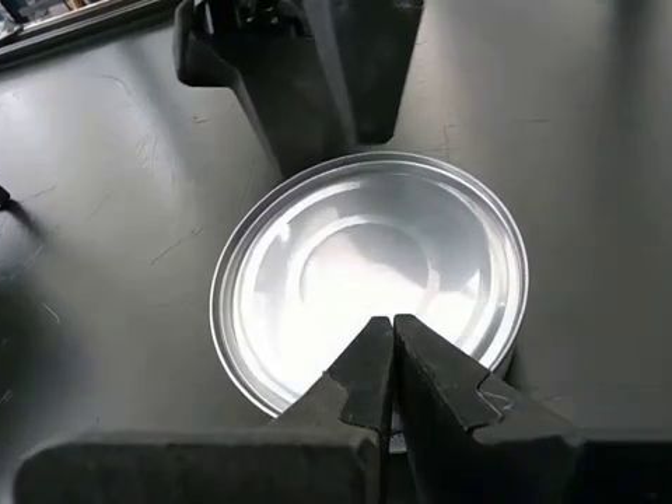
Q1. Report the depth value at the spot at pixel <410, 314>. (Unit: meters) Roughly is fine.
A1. About 0.11 meters

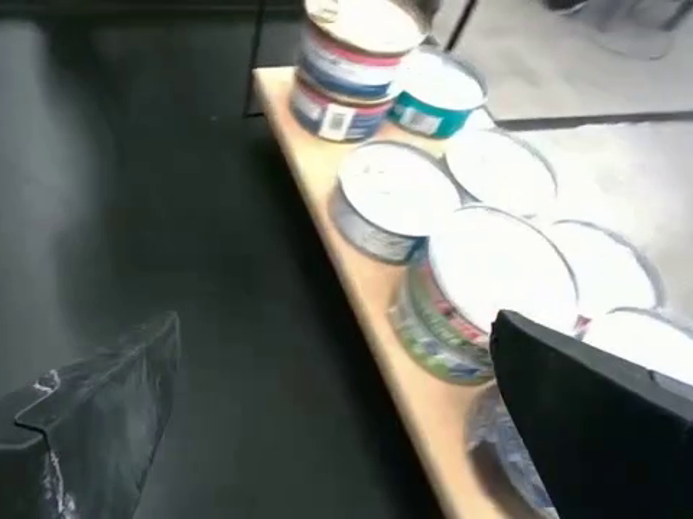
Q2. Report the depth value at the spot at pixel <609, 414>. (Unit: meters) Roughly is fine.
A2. About 0.08 meters

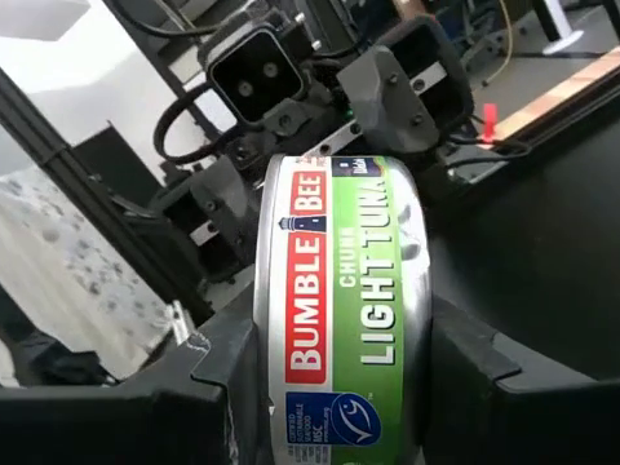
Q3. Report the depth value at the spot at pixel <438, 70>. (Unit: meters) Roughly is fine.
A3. About 0.22 meters

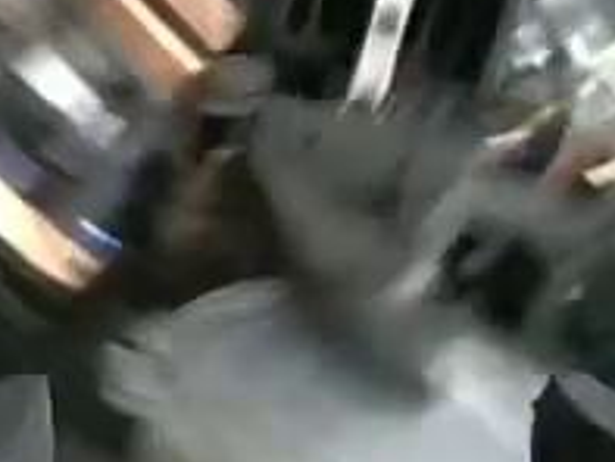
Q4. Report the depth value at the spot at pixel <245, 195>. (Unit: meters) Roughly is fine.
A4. About 0.27 meters

